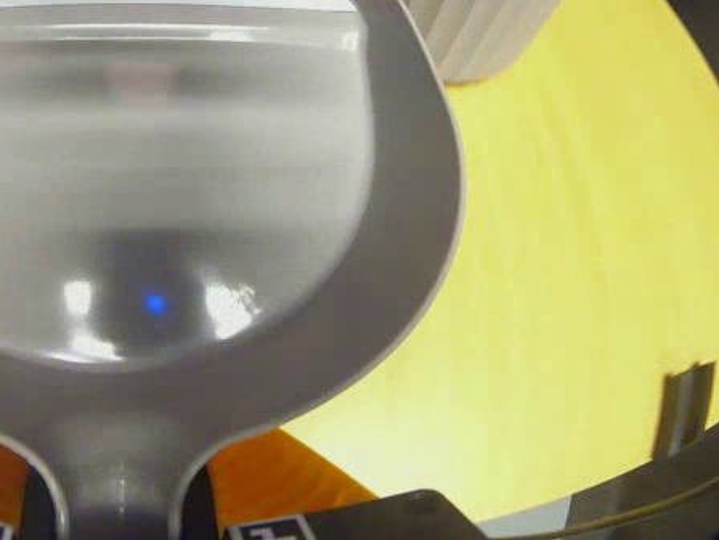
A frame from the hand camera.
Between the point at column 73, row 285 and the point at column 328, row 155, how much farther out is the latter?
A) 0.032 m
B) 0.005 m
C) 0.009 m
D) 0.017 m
A
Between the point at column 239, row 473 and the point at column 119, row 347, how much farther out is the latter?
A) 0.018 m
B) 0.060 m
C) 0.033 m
C
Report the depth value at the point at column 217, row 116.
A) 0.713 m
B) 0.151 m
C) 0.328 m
B
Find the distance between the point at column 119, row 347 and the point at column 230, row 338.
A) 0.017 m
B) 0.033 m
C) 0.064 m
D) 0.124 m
B
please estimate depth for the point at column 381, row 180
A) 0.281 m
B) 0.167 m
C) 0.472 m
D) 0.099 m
B
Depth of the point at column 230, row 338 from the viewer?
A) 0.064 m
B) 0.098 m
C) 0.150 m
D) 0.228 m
C
